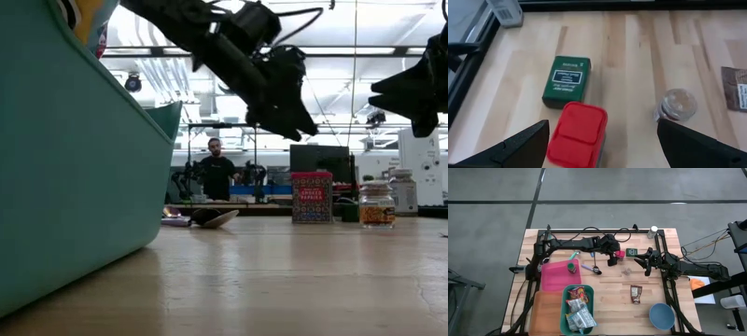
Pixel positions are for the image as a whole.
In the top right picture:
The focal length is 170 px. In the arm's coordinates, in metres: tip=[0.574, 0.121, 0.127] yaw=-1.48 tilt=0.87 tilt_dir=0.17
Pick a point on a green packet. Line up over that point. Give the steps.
Green packet: at (566, 82)
Where the gripper would land: (605, 161)
Offset right in the picture ≈ -0.053 m
Offset up in the picture ≈ 0.106 m
Picture right, in the arm's axes = (cos(yaw), sin(yaw)) = (cos(-1.48), sin(-1.48)) = (0.091, -0.996)
Picture up, in the arm's axes = (-sin(yaw), cos(yaw)) = (0.996, 0.091)
Move = offset right * picture right + offset up * picture up = -0.053 * (0.091, -0.996) + 0.106 * (0.996, 0.091) = (0.101, 0.062) m
Target = tip + move = (0.574, 0.121) + (0.101, 0.062) = (0.675, 0.183) m
Length of the move = sqrt(0.101^2 + 0.062^2) = 0.119 m
Lined up before the move (within 0.02 m)? 0.119 >= 0.02, so no
